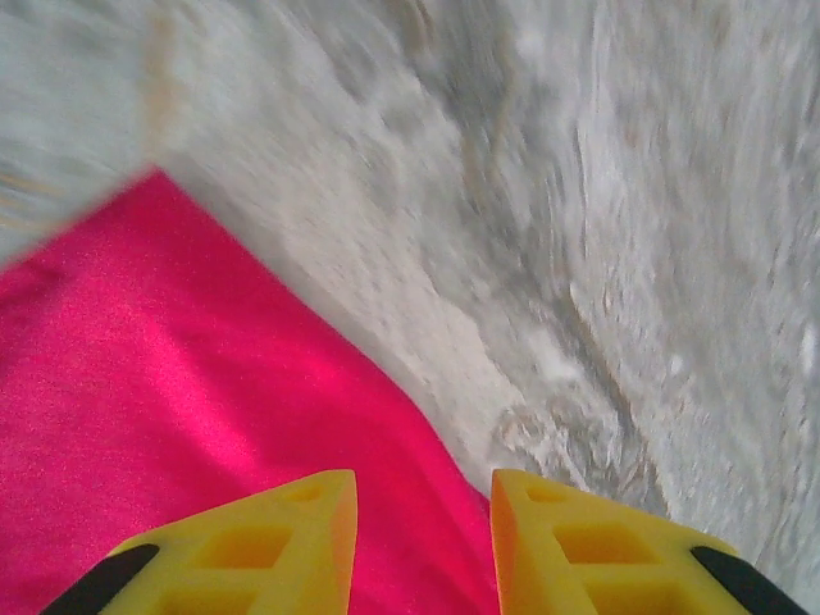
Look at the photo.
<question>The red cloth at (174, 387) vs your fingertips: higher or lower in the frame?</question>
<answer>higher</answer>
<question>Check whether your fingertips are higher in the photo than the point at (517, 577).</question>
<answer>yes</answer>
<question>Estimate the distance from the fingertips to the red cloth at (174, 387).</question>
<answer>~107 millimetres</answer>
